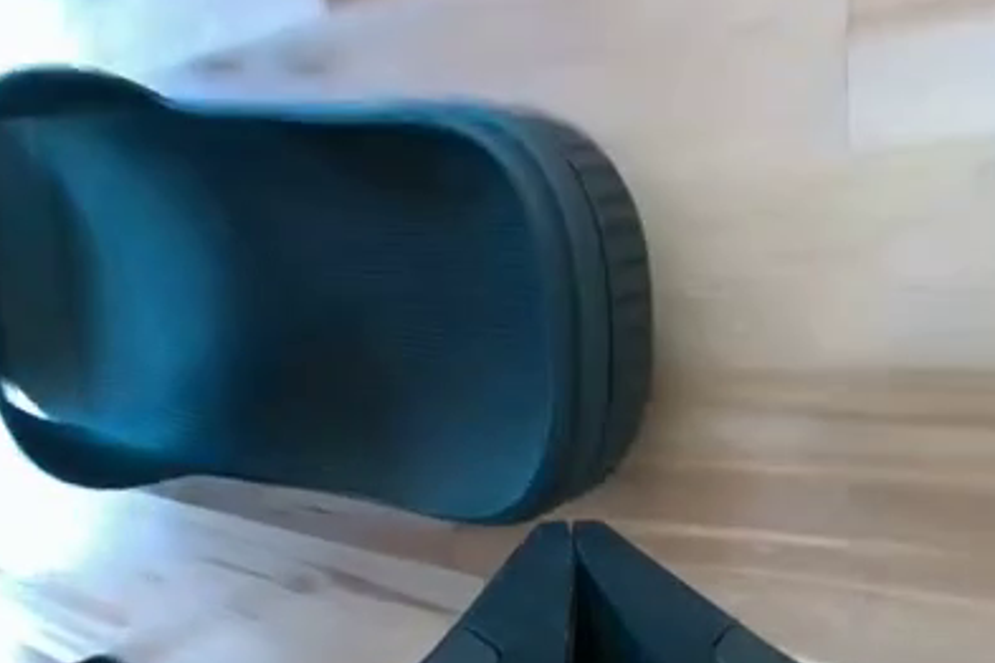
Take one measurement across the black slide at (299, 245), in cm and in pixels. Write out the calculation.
Physical size ~ 8.4 cm
Edge pixels: (279, 484), (312, 108)
Apparent size = sqrt((312 - 279)**2 + (484 - 108)**2) = 377 px
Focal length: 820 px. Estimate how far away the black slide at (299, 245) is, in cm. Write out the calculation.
Depth = focal length * physical size / apparent size = 820 * 8.4 / 377 = 18.3 cm
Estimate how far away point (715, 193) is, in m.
0.144
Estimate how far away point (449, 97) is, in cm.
17.6
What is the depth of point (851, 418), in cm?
13.6
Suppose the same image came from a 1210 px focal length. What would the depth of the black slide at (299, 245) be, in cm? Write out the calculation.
Depth = focal length * physical size / apparent size = 1210 * 8.4 / 377 = 27.0 cm
